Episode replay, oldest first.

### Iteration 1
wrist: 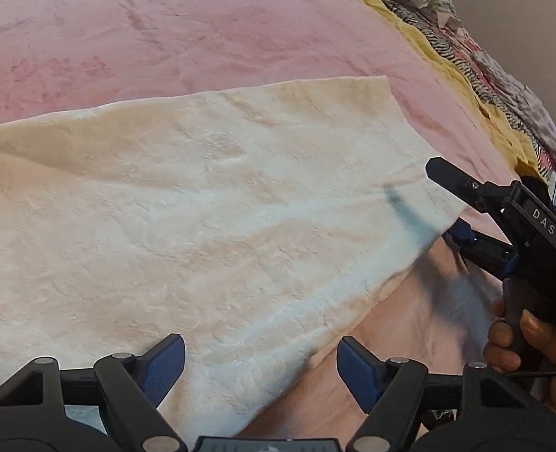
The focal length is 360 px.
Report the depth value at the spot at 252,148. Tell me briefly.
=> The scene depth at the spot at 252,148 is 22.9 centimetres.
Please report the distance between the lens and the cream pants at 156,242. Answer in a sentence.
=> The distance from the camera to the cream pants at 156,242 is 17.3 centimetres.
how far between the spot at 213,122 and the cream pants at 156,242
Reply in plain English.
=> Straight-line distance, the spot at 213,122 to the cream pants at 156,242: 9.4 centimetres.
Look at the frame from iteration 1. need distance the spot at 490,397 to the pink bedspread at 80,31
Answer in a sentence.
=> The vector from the spot at 490,397 to the pink bedspread at 80,31 has a length of 32.1 centimetres.
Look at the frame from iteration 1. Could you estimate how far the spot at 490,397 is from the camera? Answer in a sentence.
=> In camera coordinates, the spot at 490,397 has a depth of 7.3 centimetres.

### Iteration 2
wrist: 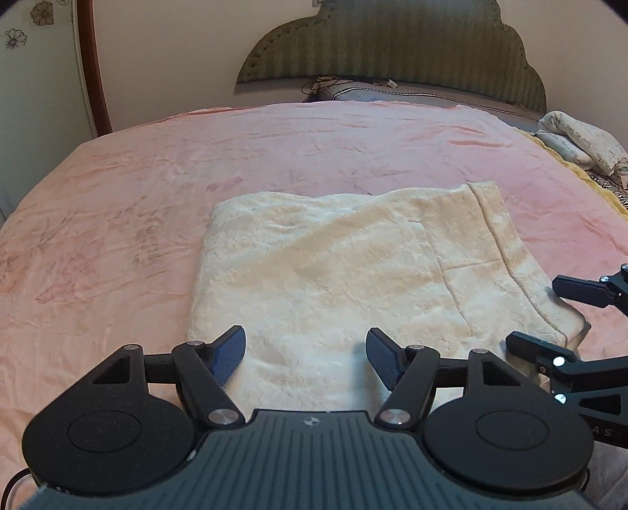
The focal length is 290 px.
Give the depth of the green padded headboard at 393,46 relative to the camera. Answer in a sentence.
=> The green padded headboard at 393,46 has a depth from the camera of 116.8 centimetres.

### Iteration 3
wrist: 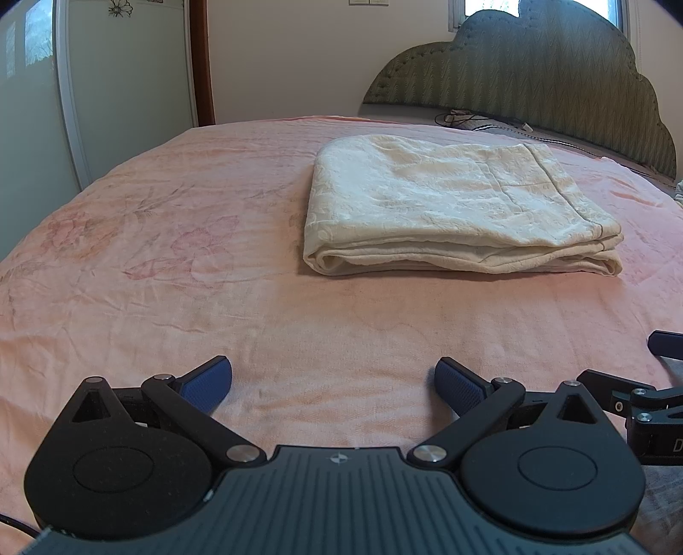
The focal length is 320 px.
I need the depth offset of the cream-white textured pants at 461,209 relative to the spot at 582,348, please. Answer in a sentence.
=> Relative to the spot at 582,348, the cream-white textured pants at 461,209 are further back by 5.3 centimetres.
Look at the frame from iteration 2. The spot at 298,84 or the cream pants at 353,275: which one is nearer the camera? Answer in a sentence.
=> When the spot at 298,84 and the cream pants at 353,275 are compared by distance to the camera, the closer is the cream pants at 353,275.
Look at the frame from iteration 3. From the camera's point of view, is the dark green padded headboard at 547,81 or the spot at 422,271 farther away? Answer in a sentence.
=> Of the spot at 422,271 and the dark green padded headboard at 547,81, the one sitting further away is the dark green padded headboard at 547,81.
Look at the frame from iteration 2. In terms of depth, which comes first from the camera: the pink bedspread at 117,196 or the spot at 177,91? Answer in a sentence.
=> Between the pink bedspread at 117,196 and the spot at 177,91, the one that comes first in depth is the pink bedspread at 117,196.
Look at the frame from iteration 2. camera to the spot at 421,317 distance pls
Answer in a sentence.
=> Measured from the camera, the spot at 421,317 is 17.7 centimetres away.
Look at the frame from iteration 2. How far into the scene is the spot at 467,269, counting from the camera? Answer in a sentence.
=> Seen from the camera, the spot at 467,269 lies at a depth of 20.4 centimetres.
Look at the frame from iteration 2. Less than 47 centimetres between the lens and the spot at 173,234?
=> Yep.
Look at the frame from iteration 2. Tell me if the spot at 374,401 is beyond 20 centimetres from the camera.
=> Nope.
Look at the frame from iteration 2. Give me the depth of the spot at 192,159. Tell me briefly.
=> The spot at 192,159 is at a depth of 42.7 centimetres.
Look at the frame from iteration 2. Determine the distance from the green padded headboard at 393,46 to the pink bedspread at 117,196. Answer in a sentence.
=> The distance separating the green padded headboard at 393,46 and the pink bedspread at 117,196 is roughly 149.3 centimetres.
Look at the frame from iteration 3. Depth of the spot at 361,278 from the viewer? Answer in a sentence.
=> The spot at 361,278 has a depth from the camera of 19.5 centimetres.
